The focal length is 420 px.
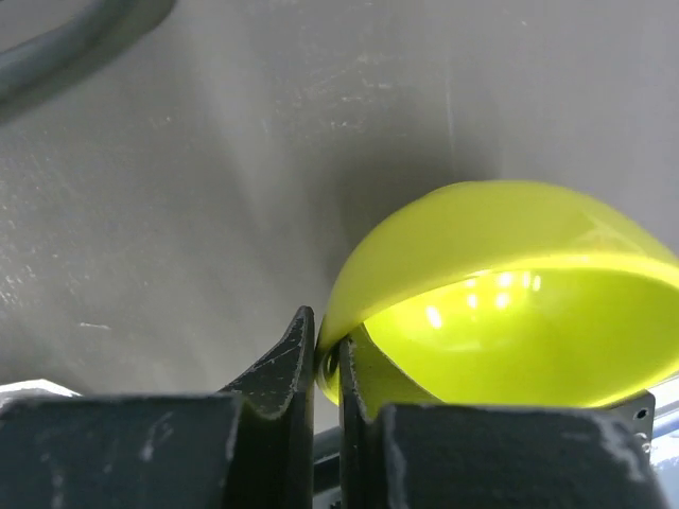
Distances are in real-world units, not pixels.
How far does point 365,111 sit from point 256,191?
0.160ft

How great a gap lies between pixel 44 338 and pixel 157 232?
2.39 inches

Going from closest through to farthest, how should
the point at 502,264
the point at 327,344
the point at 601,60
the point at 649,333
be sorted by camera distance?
1. the point at 502,264
2. the point at 327,344
3. the point at 649,333
4. the point at 601,60

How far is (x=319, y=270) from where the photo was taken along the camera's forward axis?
170 mm

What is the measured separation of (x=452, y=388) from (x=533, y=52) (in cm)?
13.4

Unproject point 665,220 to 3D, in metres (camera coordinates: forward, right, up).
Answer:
(0.201, 0.160, 0.019)

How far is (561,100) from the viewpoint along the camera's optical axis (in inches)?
6.48

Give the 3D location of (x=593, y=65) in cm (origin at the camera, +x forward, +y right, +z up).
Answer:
(16.2, 10.0, 7.6)

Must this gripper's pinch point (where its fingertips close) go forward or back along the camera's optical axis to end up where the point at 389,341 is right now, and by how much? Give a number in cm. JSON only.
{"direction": "forward", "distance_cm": 1.9}

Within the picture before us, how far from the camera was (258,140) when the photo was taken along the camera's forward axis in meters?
0.14

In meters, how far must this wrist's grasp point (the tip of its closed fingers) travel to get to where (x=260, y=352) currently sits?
0.05

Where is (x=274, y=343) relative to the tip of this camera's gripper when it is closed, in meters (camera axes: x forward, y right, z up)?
(0.030, -0.024, -0.016)

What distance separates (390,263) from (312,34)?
0.275ft

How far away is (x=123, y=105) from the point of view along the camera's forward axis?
13.1 centimetres

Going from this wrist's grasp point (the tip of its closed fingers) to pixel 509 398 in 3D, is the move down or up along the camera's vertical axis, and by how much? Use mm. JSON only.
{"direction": "down", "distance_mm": 36}

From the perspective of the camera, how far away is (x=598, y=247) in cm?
9.1

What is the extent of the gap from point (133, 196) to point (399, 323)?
0.365 feet

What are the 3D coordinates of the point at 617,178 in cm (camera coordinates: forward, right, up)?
(18.5, 12.6, 3.6)

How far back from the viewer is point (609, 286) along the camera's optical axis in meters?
0.14

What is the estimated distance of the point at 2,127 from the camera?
126 mm

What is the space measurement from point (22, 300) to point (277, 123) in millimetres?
111

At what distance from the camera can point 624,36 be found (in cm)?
16.0

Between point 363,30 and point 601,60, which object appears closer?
point 363,30

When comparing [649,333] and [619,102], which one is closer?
[649,333]

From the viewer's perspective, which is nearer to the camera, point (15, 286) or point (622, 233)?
point (622, 233)

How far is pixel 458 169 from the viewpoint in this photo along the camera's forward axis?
166 mm

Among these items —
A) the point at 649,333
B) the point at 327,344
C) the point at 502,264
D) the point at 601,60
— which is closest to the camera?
the point at 502,264
